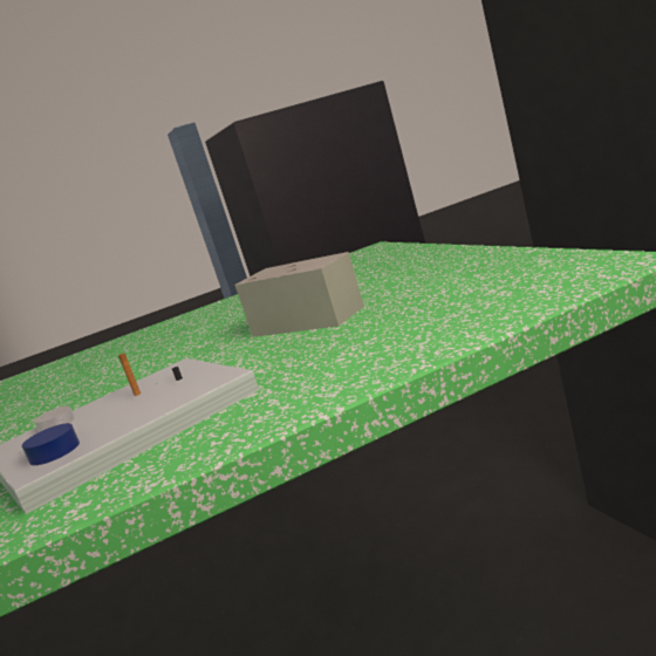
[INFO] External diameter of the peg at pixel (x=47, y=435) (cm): 3
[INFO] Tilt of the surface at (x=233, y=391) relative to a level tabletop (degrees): 90
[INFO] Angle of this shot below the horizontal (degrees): 15
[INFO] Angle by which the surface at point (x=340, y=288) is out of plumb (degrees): 0
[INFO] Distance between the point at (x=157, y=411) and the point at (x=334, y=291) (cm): 21
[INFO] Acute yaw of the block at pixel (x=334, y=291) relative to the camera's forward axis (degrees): 56
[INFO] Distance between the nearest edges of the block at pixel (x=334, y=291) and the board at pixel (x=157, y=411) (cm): 9
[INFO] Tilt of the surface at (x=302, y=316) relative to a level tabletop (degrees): 90
